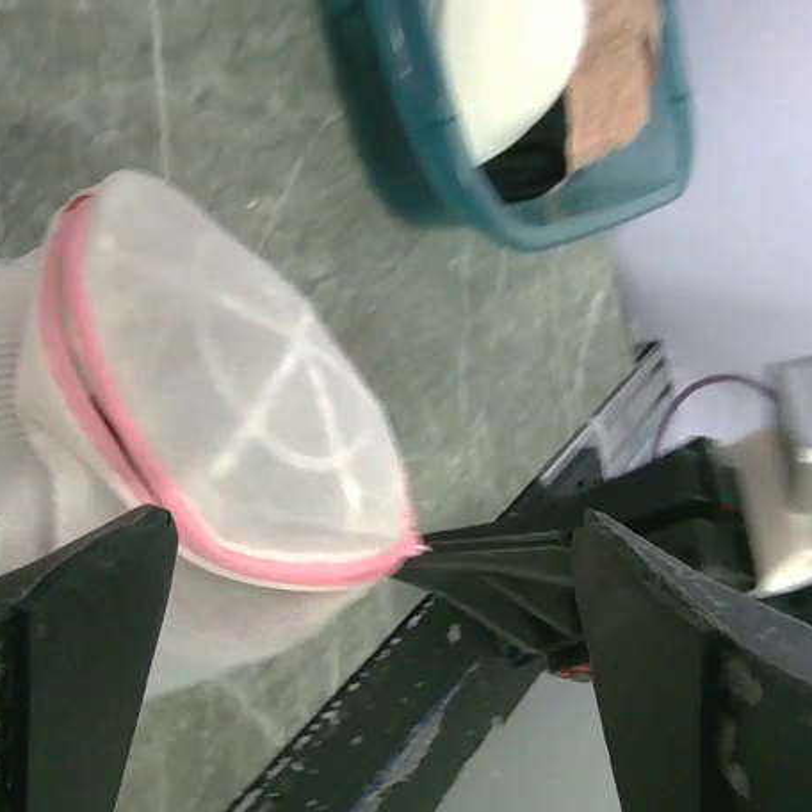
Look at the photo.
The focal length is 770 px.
Quick one: lateral offset from the jaws to the laundry bag at pixel (97, 378)? Use a full sentence. The left/right displacement of the laundry bag at pixel (97, 378) relative to the tool tip is 70 millimetres to the left.
How far back from the lens is the laundry bag at pixel (97, 378)? Use a full sentence. The distance between the lens and the laundry bag at pixel (97, 378) is 189 millimetres.
